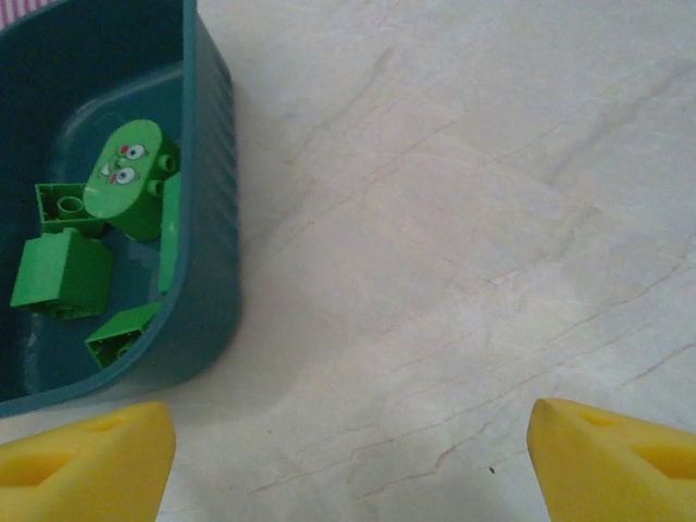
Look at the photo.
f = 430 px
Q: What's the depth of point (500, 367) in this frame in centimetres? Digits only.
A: 17.4
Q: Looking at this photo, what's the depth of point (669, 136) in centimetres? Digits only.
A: 18.8
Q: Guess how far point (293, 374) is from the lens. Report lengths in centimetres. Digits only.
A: 19.8
